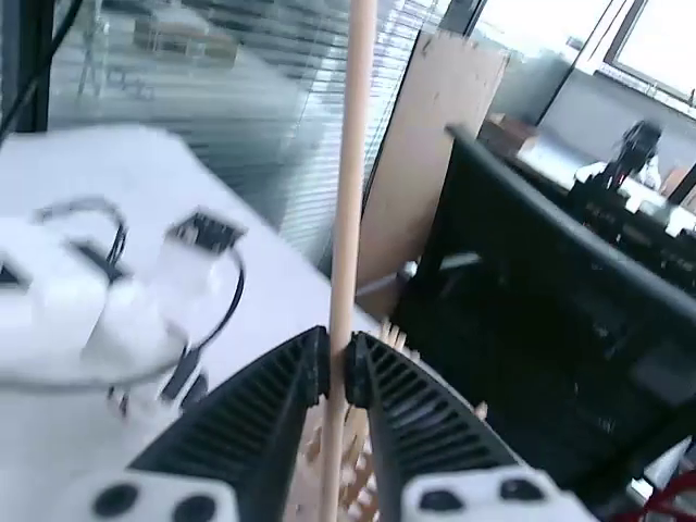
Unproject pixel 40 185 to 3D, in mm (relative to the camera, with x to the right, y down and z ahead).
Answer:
(-357, -86, 553)

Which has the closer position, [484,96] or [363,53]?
[363,53]

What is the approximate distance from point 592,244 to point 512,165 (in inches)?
43.62

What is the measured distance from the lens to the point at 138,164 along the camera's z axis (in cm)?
66.1

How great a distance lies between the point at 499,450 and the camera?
87 mm

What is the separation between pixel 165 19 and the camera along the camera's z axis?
76.5cm

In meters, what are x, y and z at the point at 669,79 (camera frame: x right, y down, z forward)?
(1.177, -0.688, 1.859)

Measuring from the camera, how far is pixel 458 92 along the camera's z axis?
50.89 inches

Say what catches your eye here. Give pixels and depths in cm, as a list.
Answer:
- chopstick [352,162]: 11.6 cm

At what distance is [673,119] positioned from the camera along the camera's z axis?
175.5cm

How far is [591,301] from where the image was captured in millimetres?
618

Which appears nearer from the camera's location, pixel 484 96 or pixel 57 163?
pixel 57 163

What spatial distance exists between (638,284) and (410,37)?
85.0 centimetres

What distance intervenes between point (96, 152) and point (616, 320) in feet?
2.288

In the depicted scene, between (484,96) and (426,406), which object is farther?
(484,96)

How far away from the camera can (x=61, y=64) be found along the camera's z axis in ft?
2.282

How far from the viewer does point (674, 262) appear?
1257 millimetres

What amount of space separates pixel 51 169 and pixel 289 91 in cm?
54.9
